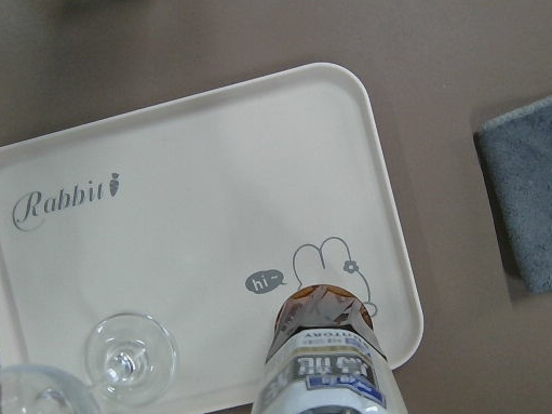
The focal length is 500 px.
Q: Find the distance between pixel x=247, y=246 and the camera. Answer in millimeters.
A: 366
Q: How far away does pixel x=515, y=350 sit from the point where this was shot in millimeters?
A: 350
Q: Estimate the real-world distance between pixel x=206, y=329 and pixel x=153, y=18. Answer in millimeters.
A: 231
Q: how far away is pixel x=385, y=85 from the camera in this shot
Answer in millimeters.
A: 358
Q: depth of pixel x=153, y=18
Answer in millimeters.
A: 371
